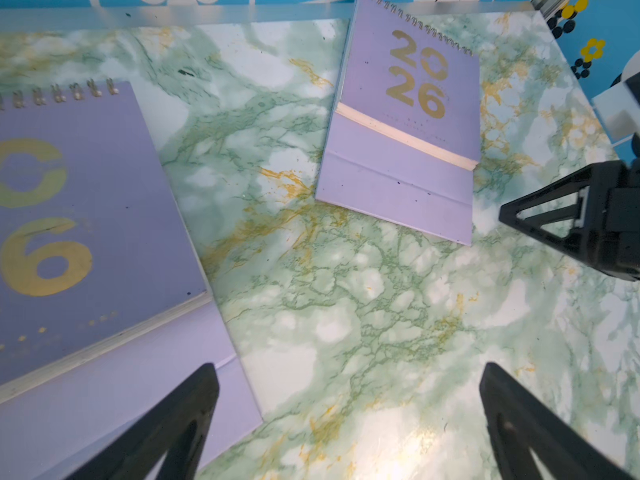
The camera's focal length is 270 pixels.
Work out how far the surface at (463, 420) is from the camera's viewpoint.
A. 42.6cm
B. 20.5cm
B

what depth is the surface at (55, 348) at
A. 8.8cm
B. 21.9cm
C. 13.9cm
C

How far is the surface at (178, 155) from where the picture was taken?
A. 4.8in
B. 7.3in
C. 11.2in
B

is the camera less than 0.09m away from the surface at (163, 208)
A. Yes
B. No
B

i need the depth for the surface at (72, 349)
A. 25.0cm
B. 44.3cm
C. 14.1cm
C

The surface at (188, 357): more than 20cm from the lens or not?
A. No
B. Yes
A

